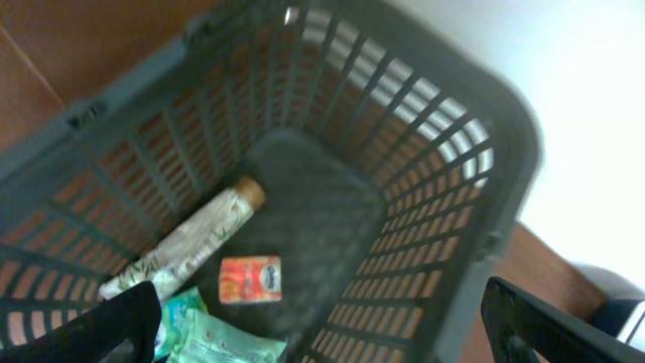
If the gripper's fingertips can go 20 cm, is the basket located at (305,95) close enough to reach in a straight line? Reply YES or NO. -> NO.
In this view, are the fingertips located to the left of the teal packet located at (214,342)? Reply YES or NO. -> NO.
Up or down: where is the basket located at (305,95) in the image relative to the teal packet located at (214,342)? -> up
